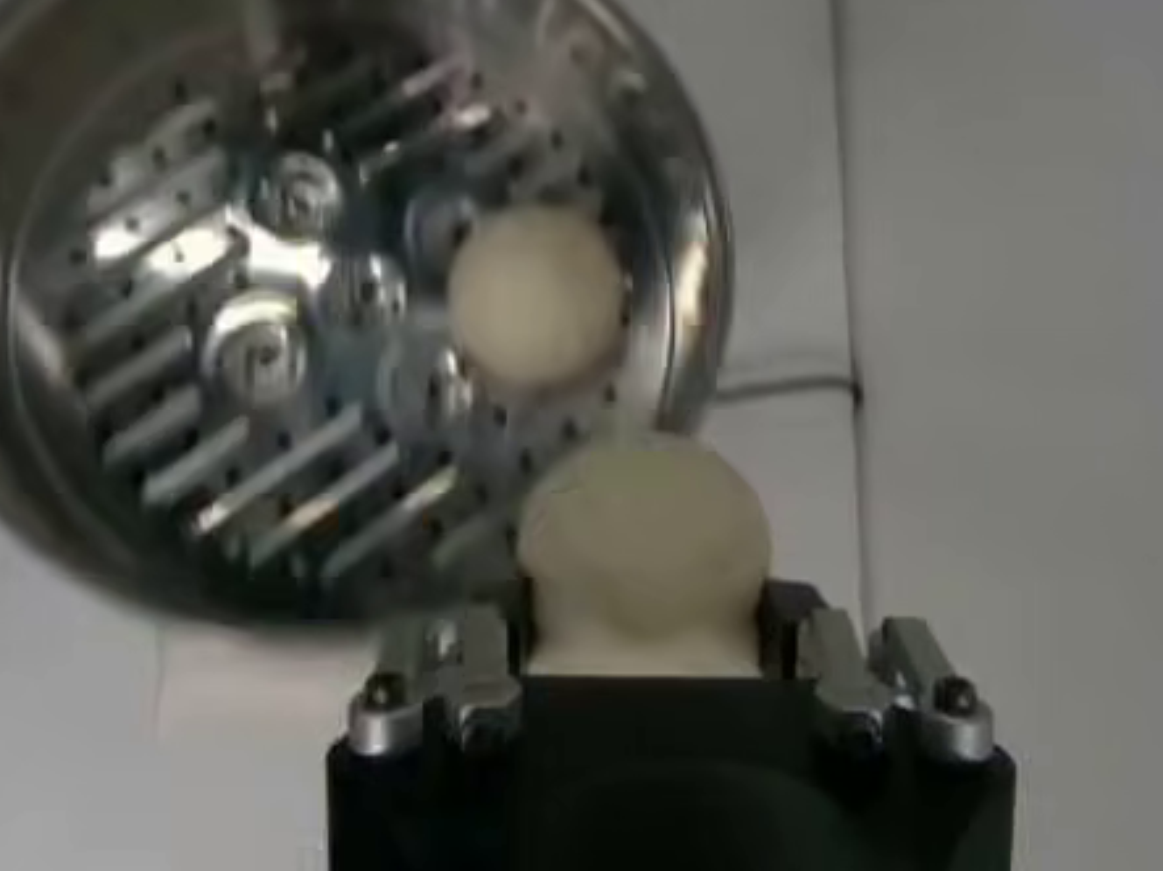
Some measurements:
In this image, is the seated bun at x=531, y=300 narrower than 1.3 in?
no
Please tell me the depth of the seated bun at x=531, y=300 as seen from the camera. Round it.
approximately 14 in
